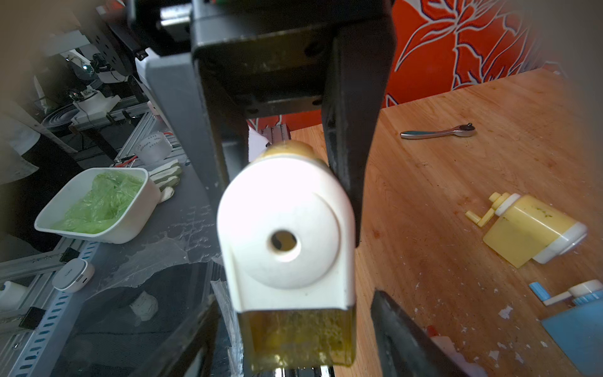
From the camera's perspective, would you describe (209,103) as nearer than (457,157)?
Yes

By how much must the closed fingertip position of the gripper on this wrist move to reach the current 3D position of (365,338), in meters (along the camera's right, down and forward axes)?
(0.093, 0.140, 0.183)

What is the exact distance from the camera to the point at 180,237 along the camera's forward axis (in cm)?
44.2

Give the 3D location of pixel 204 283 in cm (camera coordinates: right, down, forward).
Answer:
(-15.8, 16.2, 36.8)

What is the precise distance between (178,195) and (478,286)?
60.1 centimetres

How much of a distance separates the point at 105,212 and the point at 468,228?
0.689 metres

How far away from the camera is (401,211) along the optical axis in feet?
1.271

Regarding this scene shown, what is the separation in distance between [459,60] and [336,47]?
2.416 ft

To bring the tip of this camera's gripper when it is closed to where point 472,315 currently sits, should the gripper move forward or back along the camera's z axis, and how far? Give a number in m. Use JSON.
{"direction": "forward", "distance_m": 0.179}

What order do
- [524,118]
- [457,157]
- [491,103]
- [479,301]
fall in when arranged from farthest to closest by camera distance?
[491,103]
[524,118]
[457,157]
[479,301]

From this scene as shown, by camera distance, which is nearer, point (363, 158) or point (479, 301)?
point (363, 158)

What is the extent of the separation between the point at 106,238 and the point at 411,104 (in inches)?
31.11

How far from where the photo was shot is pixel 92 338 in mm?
344

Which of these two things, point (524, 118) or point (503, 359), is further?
point (524, 118)

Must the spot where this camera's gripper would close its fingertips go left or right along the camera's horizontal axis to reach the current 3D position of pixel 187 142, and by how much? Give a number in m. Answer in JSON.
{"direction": "left", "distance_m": 0.041}

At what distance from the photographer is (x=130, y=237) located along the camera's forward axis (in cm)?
45.3

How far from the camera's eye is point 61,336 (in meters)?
0.357

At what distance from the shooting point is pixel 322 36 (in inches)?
2.71

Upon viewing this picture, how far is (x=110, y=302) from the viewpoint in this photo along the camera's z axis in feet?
1.242

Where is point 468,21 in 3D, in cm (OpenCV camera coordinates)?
(43.1, -37.7, 52.3)

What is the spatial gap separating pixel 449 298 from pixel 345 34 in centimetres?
35.3

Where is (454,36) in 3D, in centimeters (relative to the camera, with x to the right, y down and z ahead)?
(41.3, -35.4, 54.4)

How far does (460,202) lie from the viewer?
1.238 feet

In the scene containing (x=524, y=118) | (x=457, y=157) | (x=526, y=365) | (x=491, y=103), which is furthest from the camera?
(x=491, y=103)

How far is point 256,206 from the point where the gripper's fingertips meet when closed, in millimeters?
60

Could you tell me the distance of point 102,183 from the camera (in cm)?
49.3

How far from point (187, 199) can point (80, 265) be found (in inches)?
8.62
